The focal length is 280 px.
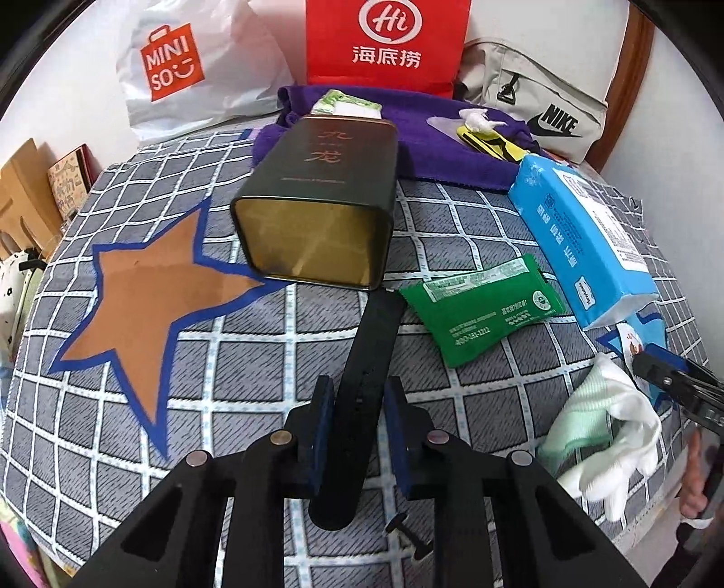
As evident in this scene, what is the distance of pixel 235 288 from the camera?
0.160 m

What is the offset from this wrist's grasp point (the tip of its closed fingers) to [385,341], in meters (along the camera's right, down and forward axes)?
(0.015, -0.021, 0.012)

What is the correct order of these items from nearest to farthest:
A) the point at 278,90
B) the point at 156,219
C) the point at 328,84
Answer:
the point at 156,219
the point at 278,90
the point at 328,84

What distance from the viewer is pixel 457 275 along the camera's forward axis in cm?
17.3

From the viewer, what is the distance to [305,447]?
76 mm

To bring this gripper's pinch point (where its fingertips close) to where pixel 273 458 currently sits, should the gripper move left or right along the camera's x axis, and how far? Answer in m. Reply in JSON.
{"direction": "left", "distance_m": 0.023}

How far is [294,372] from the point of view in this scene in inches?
5.35

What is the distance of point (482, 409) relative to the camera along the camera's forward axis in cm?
13.3

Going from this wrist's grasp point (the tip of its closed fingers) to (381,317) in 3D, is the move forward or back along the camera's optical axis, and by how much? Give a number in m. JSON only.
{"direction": "forward", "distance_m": 0.021}

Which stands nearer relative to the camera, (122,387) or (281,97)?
(122,387)

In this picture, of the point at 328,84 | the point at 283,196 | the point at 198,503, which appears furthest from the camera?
the point at 328,84

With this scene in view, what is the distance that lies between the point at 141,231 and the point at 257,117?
0.243 m

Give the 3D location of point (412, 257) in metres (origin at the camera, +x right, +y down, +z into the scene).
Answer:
(0.037, -0.038, 0.181)

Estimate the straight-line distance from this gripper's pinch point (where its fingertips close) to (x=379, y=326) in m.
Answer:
0.035

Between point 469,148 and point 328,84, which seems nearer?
point 469,148

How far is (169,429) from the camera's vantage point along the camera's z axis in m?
0.112

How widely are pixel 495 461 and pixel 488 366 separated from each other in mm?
88

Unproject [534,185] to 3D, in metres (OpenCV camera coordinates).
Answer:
(0.157, -0.115, 0.191)

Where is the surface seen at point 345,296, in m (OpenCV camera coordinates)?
(-0.007, -0.010, 0.162)

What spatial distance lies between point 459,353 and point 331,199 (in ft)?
0.340

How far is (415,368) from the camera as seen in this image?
0.466 feet

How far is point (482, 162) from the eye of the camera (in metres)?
0.210

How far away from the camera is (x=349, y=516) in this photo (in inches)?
3.67

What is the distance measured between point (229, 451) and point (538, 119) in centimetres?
57.5

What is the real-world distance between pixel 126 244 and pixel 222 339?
0.144 metres

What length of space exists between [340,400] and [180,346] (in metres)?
0.097

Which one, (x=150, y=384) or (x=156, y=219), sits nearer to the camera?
(x=150, y=384)
